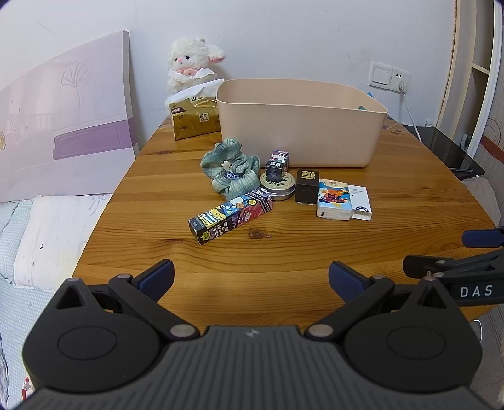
depth from camera for the black cube seen at column 307, row 181
32.7 cm
Find which of the beige bin and the long comic-printed box lies farther from the camera.
the beige bin
Measured side to side, is the long comic-printed box larger than 2 cm?
yes
how wide is the green scrunchie, more than 3 cm?
yes
Tell me which of the green scrunchie and the plush lamb is more distant from the lens.
the plush lamb
How long is the black cube seen at column 307, row 181, as best you can tell?
5.2 cm
